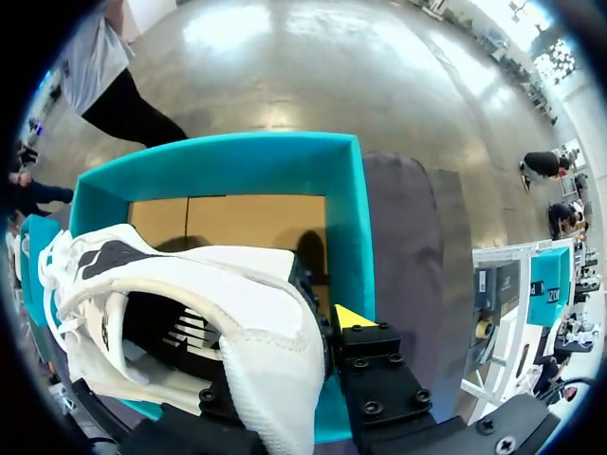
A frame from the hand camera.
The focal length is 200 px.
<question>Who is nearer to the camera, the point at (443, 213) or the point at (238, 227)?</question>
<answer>point at (238, 227)</answer>
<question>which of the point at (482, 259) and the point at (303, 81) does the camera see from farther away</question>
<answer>point at (303, 81)</answer>
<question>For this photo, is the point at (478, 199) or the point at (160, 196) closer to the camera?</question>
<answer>point at (160, 196)</answer>
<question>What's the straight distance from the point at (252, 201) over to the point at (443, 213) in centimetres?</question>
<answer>33.4</answer>
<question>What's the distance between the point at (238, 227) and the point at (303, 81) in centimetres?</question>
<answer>157.3</answer>
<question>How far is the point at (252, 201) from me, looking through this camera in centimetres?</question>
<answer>27.1</answer>
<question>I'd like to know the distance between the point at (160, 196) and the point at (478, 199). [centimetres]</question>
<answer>209.8</answer>
